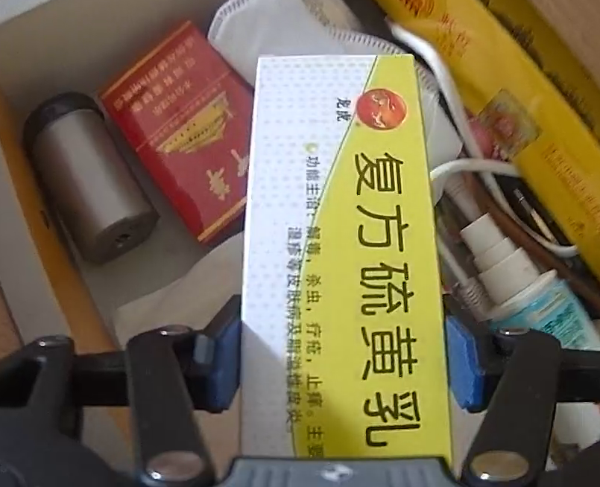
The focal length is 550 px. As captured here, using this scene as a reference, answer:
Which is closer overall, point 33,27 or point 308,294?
point 308,294

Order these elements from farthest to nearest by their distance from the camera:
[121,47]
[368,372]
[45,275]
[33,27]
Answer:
[121,47]
[33,27]
[45,275]
[368,372]

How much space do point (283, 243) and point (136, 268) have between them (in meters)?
0.18

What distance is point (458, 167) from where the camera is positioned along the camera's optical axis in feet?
0.92

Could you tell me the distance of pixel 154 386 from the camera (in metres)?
0.08

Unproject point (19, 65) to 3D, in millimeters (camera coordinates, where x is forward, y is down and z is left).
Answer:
(247, -86, 145)

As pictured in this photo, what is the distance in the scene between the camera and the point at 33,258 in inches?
7.99

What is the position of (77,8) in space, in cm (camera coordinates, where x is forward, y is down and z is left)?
(24.1, -11.2, 11.3)

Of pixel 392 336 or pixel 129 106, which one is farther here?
pixel 129 106

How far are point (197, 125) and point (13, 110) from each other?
104 mm

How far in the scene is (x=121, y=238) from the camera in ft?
0.89

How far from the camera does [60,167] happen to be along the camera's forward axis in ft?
0.86

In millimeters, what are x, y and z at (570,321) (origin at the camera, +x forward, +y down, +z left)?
(279, 47, -148)

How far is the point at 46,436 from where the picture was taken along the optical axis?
6.4cm

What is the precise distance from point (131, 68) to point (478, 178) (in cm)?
19.9

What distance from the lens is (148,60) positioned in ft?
0.91

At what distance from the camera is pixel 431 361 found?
116 mm

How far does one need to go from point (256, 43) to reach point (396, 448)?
0.21 m

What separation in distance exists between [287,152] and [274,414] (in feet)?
0.21

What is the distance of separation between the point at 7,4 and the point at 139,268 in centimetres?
15.4

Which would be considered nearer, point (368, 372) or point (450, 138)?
point (368, 372)

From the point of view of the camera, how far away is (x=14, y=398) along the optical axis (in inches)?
3.12

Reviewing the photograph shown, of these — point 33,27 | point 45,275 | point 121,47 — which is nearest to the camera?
point 45,275
